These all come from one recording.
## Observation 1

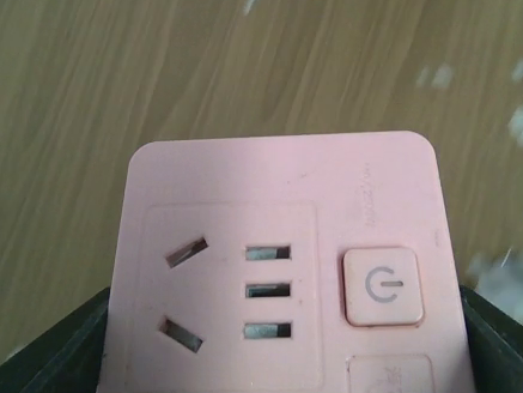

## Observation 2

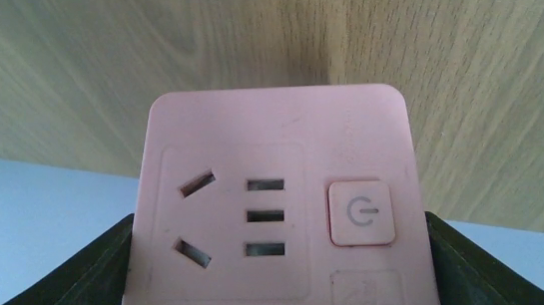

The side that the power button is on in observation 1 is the right.
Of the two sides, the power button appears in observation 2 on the right.
